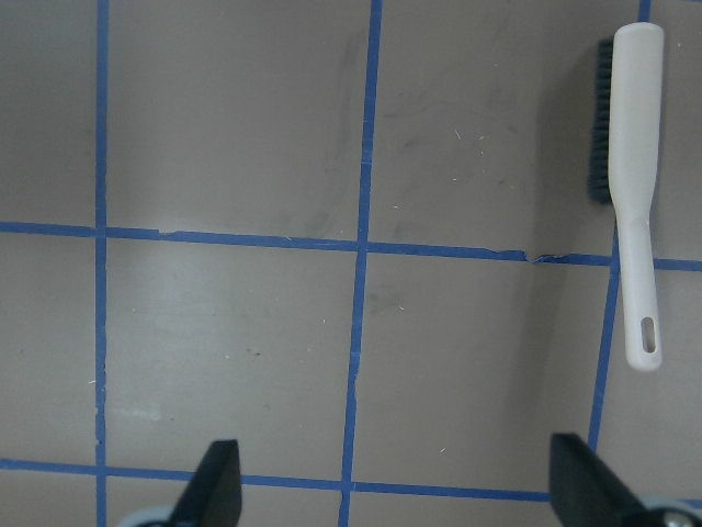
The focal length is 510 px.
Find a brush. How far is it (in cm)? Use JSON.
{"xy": [630, 59], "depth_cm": 39.9}
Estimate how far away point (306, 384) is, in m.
0.490
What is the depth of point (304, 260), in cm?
47.4
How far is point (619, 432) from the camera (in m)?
0.493
